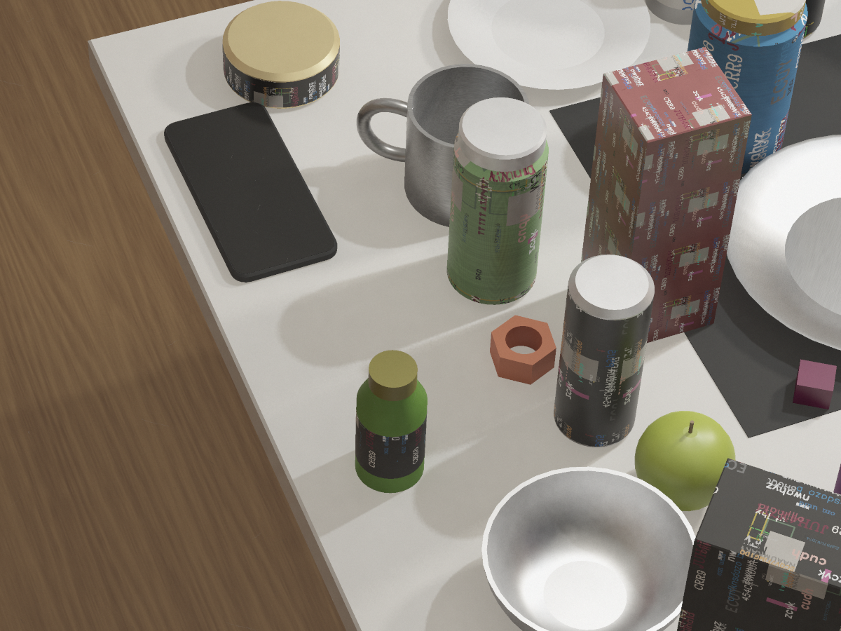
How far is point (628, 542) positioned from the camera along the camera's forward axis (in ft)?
5.146

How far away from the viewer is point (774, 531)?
134.1 centimetres

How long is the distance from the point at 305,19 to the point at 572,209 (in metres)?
0.247

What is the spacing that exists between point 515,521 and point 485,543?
41 millimetres

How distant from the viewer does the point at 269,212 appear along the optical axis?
5.737ft

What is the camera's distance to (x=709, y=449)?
61.56 inches

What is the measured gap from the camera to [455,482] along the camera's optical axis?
161.0cm

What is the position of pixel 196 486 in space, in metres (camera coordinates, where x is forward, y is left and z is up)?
(2.492, 0.221, -0.168)

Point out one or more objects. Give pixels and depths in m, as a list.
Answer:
- box [668,181]: 1.571 m
- bottle [391,424]: 1.552 m

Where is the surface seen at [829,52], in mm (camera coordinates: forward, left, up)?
(1884, -305, 196)

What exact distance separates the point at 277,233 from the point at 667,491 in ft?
1.133

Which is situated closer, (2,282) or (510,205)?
(510,205)

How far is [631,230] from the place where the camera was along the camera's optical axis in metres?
1.600

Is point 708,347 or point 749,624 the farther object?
point 708,347

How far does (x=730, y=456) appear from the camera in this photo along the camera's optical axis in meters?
1.574

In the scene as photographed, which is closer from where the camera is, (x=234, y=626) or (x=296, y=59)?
(x=296, y=59)

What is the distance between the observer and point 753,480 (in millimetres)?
1363

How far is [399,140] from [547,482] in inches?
13.86
